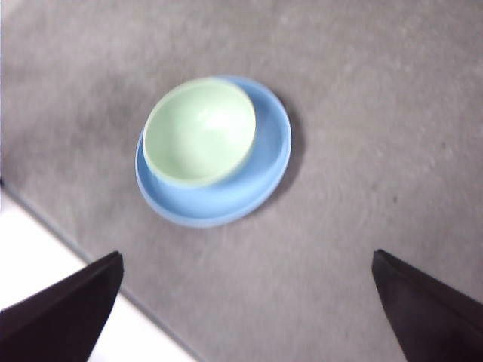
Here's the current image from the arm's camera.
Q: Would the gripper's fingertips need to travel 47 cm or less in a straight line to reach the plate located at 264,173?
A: yes
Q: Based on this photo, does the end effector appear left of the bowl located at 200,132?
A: no
